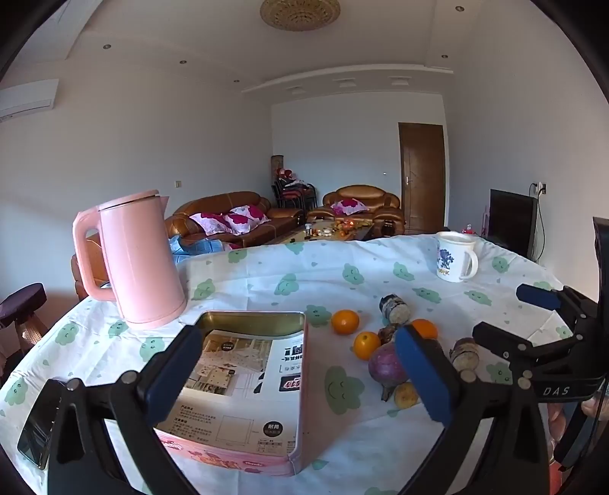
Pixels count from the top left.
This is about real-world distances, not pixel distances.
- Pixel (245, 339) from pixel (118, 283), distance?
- 10 inches.
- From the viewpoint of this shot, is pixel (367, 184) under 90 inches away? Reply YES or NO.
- NO.
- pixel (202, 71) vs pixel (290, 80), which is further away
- Pixel (290, 80).
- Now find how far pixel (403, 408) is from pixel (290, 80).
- 169 inches.
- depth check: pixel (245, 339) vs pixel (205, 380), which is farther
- Pixel (245, 339).
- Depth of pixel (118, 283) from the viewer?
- 12 inches.
